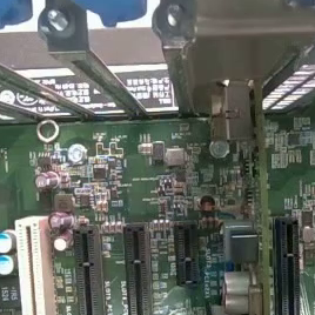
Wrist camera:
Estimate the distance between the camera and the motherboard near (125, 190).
Roughly 194 mm
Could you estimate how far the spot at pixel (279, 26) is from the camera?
Roughly 83 mm
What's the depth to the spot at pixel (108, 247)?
Roughly 193 mm
